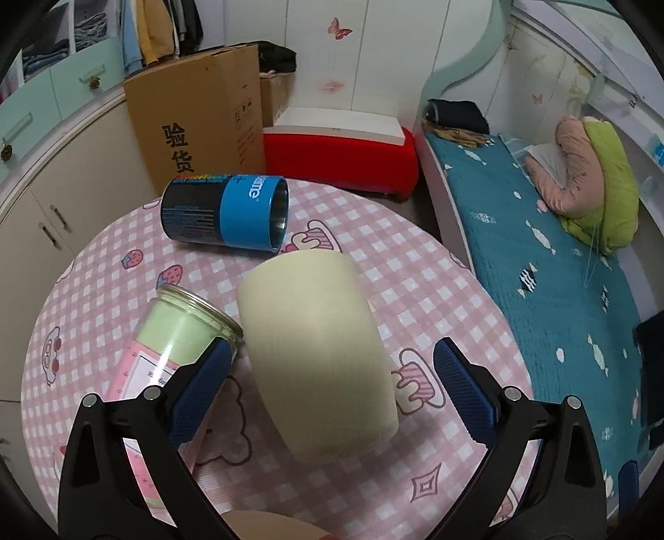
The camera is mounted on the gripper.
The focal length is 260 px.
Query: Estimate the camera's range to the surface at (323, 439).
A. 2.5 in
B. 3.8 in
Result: B
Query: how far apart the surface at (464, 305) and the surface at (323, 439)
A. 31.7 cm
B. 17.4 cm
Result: B
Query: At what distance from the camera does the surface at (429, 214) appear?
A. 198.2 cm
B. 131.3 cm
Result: B
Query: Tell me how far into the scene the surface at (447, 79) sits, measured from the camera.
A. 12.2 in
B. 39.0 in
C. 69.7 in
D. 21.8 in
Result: B
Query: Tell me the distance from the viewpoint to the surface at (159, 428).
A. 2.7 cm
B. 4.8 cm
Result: B
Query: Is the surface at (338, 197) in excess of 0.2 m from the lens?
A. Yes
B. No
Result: A
